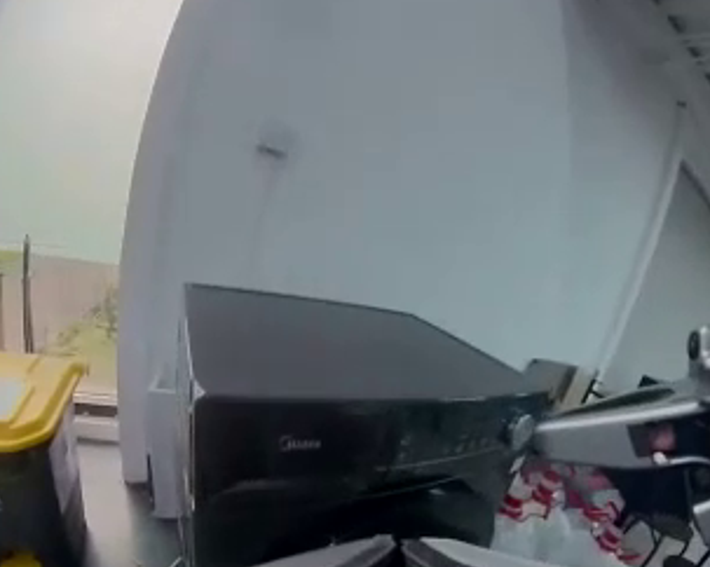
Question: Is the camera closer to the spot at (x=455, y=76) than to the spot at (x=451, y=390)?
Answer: no

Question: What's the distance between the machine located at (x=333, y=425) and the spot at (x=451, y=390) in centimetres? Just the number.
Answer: 18.6

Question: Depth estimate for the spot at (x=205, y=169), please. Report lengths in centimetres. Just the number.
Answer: 102.5

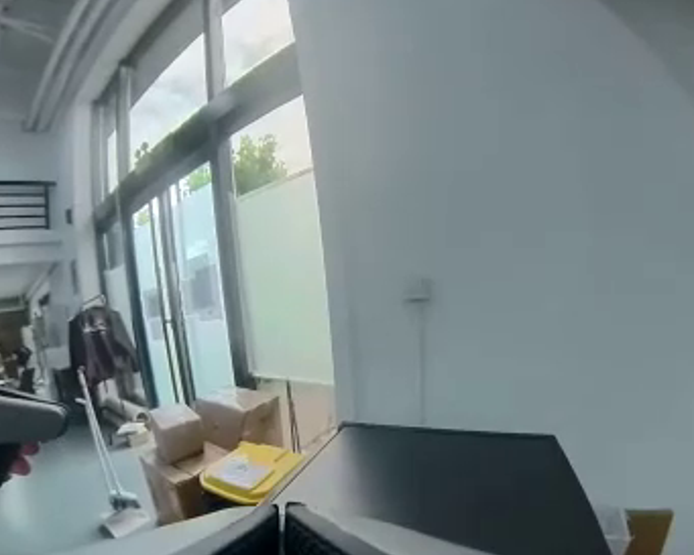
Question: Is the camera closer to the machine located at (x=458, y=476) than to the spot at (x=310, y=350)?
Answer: yes

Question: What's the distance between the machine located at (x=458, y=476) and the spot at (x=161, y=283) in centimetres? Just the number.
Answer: 271.9

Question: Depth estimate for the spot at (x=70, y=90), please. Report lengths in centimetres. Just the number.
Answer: 303.6

